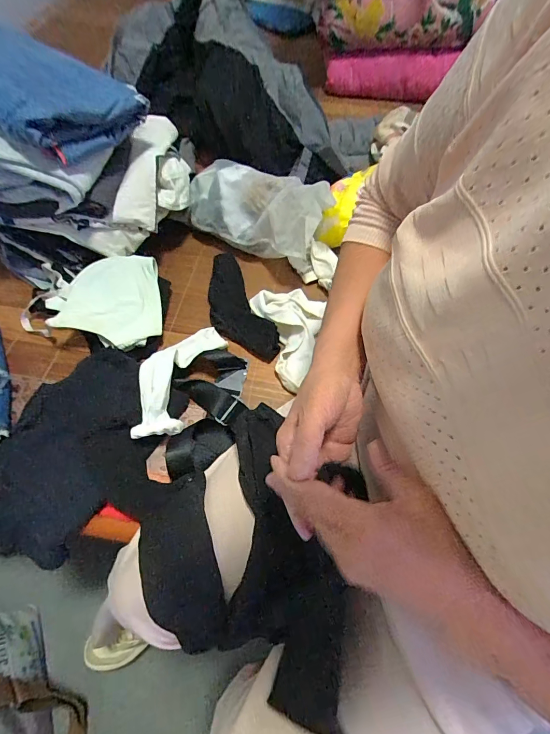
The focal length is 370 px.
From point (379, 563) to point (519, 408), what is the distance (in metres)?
0.127

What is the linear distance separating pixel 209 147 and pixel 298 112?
26.5cm

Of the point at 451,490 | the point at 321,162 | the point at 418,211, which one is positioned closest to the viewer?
the point at 451,490

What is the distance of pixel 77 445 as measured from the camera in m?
0.509

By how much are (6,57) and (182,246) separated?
1.113 feet

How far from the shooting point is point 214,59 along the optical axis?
32.72 inches

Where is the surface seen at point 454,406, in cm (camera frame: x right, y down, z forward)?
(11.6, 2.6, 23.7)

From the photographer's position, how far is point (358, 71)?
1003mm

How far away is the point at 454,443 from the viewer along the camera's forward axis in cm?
23.8

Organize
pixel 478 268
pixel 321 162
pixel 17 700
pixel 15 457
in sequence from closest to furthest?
1. pixel 478 268
2. pixel 15 457
3. pixel 17 700
4. pixel 321 162

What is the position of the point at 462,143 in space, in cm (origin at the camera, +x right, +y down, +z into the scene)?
(11.7, -14.0, 23.2)

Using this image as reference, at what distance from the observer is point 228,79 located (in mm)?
824

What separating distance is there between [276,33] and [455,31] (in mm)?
612

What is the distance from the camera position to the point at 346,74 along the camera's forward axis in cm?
101.0

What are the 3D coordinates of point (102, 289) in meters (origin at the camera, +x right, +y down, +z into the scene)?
(-0.268, -0.120, 0.583)

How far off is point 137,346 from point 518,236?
511 mm

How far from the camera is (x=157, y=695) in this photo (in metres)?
0.758

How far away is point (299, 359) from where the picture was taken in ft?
1.924

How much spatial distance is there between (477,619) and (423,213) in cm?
26.3

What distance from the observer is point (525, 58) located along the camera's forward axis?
0.185m

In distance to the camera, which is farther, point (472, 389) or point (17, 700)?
point (17, 700)

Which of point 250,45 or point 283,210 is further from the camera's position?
point 250,45

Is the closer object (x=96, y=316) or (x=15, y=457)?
(x=15, y=457)
